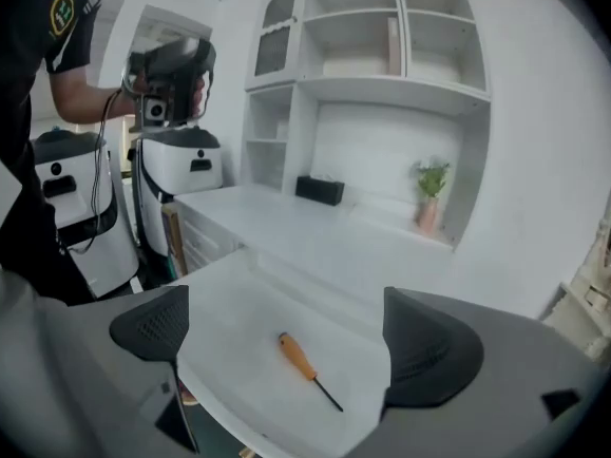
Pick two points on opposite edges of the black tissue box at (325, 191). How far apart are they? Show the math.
Actual span ≈ 22.0 cm
Edges: (297, 187), (341, 194)
Span in the image = sqrt((341 - 297)^2 + (194 - 187)^2) = 45 px
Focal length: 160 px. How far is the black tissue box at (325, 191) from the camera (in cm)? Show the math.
Depth = focal length * actual span / span in the image = 160 * 22.0 / 45 = 78.2 cm
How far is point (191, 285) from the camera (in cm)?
28.6
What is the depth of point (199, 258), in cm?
56.6
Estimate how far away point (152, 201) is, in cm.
79.9
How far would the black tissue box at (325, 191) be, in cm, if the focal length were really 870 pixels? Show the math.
Depth = focal length * actual span / span in the image = 870 * 22.0 / 45 = 425.3 cm
